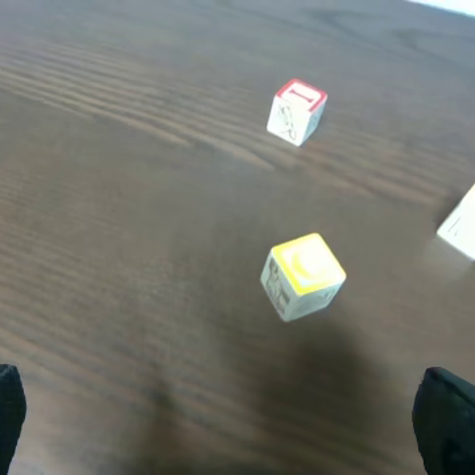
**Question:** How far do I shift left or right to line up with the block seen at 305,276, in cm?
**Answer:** That's 4.5 centimeters right.

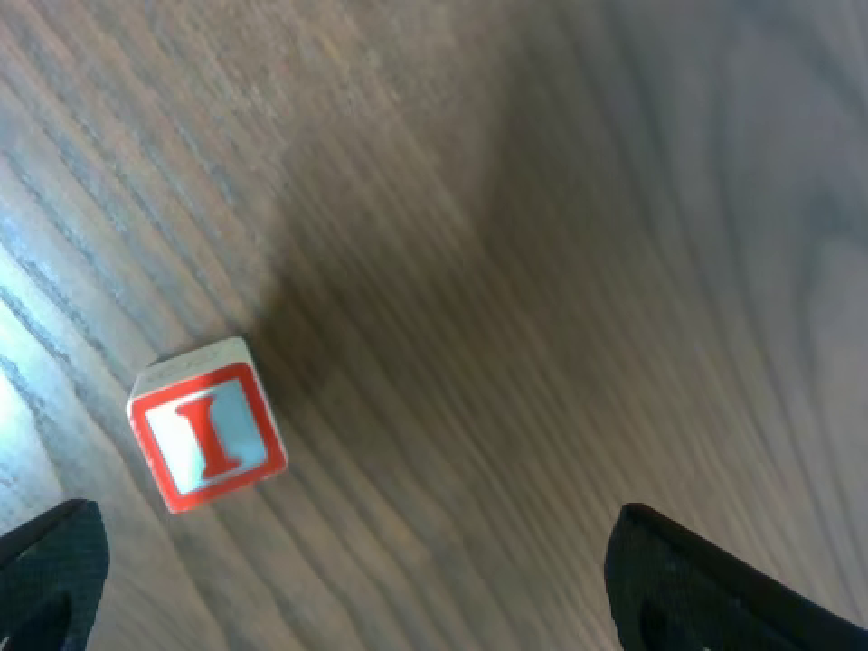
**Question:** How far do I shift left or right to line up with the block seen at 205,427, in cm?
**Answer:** That's 3.3 centimeters left.

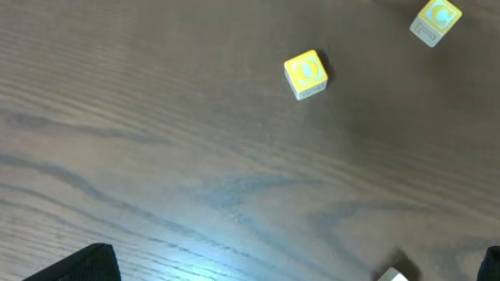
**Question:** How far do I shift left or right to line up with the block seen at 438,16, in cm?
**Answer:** That's 12.8 centimeters right.

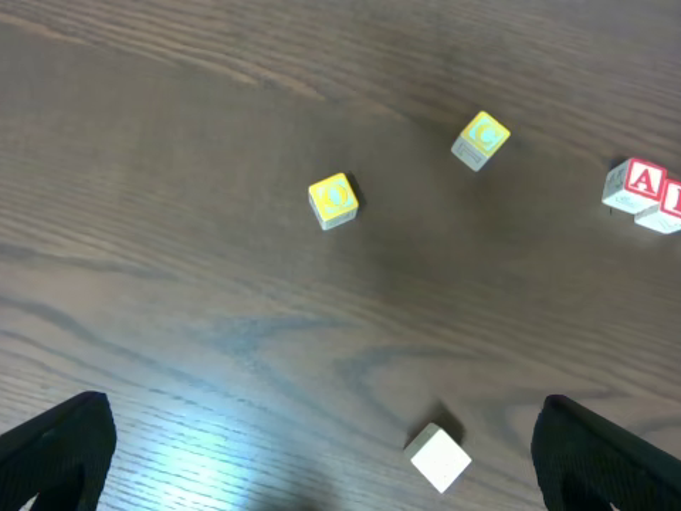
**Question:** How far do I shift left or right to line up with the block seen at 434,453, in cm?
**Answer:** That's 7.8 centimeters right.

